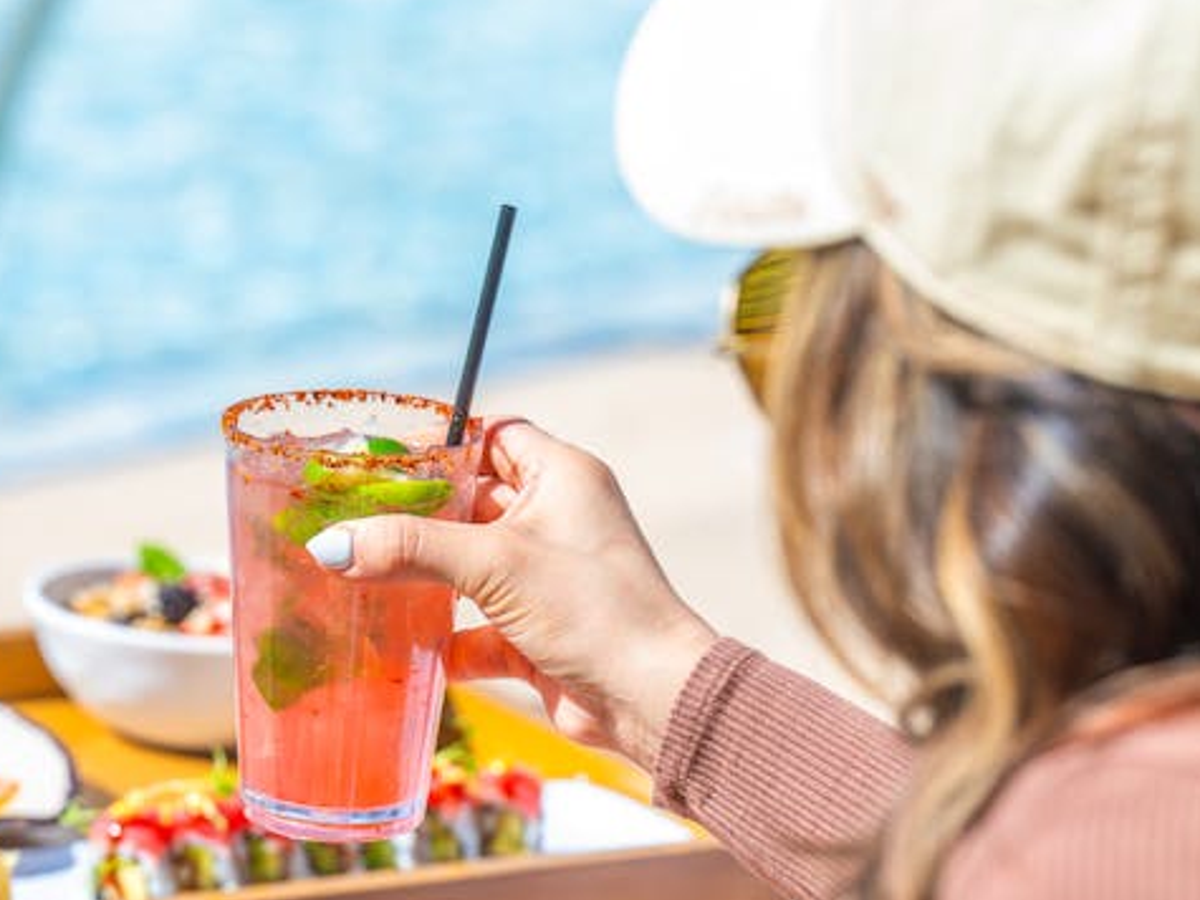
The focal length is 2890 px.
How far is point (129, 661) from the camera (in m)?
2.77
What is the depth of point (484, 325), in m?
1.65
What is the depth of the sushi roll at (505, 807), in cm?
245.7
